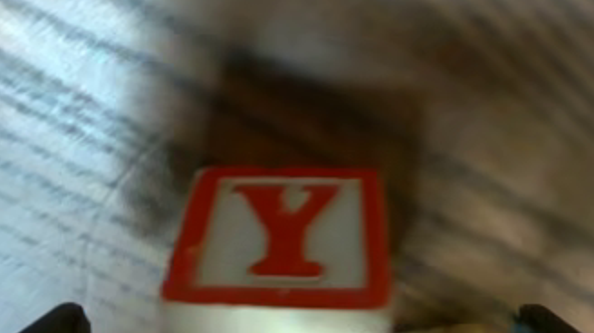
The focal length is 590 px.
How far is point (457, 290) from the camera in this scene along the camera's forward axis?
11.3 centimetres

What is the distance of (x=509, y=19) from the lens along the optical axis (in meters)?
0.081

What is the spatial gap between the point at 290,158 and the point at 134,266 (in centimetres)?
4.1

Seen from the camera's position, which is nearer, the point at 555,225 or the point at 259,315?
the point at 259,315

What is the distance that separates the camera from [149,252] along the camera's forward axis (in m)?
0.112

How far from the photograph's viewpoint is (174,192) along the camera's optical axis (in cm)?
10.3

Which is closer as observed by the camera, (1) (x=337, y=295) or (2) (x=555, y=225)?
(1) (x=337, y=295)

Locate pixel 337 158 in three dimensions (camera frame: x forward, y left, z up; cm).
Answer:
(9.7, -0.7, 0.1)

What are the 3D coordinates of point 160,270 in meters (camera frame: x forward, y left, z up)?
(0.115, 0.026, -0.020)

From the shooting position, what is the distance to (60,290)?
0.393ft

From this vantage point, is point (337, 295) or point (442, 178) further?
point (442, 178)

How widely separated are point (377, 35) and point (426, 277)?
5.0cm

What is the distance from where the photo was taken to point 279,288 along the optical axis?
0.077 meters

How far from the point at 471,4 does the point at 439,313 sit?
0.063 m

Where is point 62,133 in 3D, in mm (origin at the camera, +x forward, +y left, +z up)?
(97, 39, 6)

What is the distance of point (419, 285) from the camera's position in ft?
0.370

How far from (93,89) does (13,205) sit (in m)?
0.032

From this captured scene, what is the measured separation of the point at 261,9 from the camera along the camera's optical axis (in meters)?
0.082

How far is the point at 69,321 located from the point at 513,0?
0.079m

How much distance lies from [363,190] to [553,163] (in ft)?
0.106

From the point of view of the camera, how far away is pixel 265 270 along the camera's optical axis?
79 millimetres
